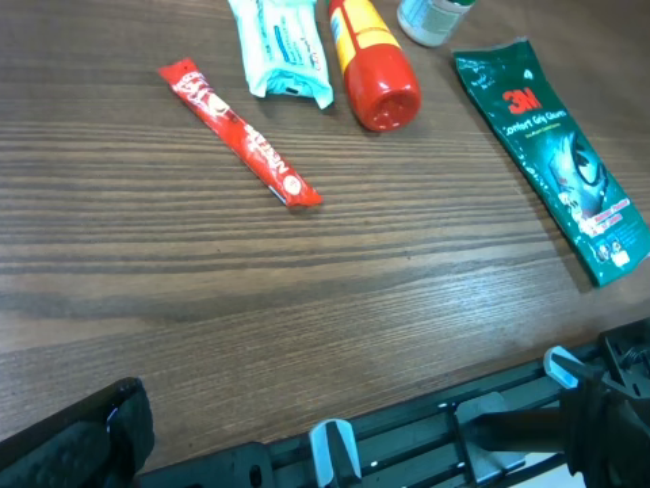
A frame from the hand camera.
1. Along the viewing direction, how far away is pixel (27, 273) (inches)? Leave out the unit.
10.7
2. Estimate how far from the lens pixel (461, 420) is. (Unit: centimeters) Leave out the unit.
29.2
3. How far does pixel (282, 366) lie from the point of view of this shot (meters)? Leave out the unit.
0.295
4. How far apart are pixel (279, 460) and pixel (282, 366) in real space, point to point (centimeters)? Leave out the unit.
6.3
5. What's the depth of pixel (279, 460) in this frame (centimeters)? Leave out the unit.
24.6
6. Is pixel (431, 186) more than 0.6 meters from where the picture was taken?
No
